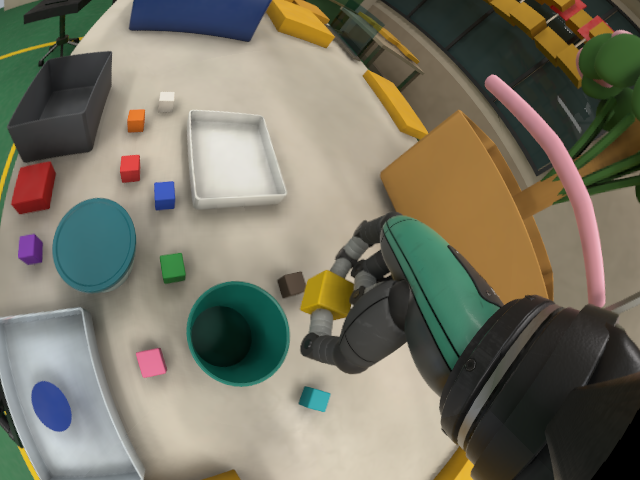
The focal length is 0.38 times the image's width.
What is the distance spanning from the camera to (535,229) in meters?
0.501

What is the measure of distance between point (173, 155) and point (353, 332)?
363 millimetres

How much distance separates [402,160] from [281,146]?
0.830 feet

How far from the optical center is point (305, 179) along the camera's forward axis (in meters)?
0.441

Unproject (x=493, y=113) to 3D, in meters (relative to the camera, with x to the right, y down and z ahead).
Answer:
(2.235, -1.630, 2.312)

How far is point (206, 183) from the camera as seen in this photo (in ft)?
1.076

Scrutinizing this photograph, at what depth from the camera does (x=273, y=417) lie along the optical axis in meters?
0.251

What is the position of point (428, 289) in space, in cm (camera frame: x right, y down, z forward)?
(3.9, 1.8, 8.2)

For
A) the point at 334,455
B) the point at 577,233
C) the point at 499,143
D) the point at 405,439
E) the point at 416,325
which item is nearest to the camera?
the point at 416,325

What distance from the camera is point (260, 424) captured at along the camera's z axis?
9.42 inches

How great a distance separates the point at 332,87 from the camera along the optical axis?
26.41 inches

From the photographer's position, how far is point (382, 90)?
0.813m

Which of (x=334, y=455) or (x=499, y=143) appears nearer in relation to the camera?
(x=334, y=455)

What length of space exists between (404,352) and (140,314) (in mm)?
427

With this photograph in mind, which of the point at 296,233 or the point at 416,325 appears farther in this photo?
the point at 296,233

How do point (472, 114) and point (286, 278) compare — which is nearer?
point (286, 278)

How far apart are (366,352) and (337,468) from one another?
0.326 meters

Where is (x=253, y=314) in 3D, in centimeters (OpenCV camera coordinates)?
(-7.4, 8.2, 25.7)

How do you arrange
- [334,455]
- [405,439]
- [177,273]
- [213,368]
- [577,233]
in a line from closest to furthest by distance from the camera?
1. [213,368]
2. [177,273]
3. [334,455]
4. [405,439]
5. [577,233]

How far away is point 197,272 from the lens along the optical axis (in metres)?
0.279

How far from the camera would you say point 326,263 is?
15.45 inches

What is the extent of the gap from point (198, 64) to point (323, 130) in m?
0.346

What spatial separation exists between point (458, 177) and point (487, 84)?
0.196 m
